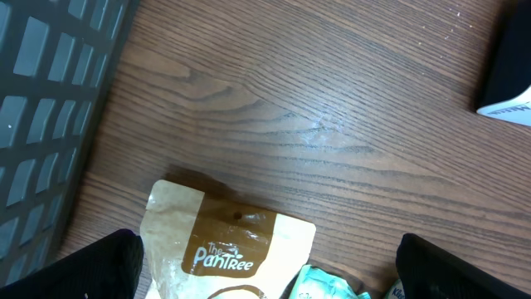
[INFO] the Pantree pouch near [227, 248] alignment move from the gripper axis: left 3.2 centimeters, down 10.3 centimeters
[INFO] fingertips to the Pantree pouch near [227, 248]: 14.5 centimeters
